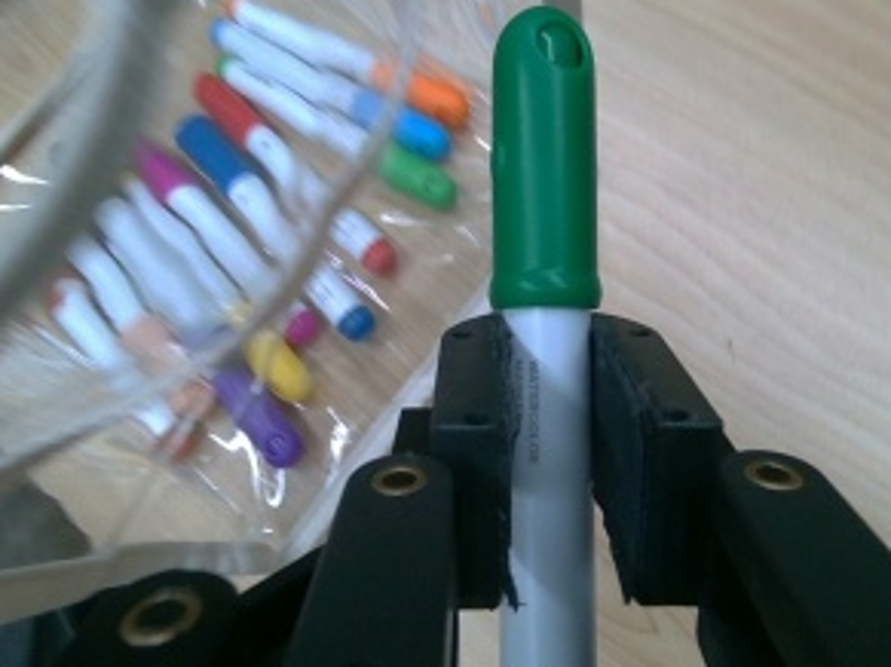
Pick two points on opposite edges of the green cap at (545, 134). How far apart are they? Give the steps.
Actual span ≈ 4.8 cm
Edge pixels: (545, 7), (545, 304)
Apparent span = 304 − 7 = 297 px
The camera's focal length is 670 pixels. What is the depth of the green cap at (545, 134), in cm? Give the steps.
Distance from the camera = focal length × actual span ÷ apparent span = 670 × 4.8 ÷ 297 = 10.8 cm
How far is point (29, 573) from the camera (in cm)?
14.4
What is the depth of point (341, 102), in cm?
29.1
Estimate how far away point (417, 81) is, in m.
0.289
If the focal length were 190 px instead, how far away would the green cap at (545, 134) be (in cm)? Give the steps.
Distance from the camera = focal length × actual span ÷ apparent span = 190 × 4.8 ÷ 297 = 3.1 cm
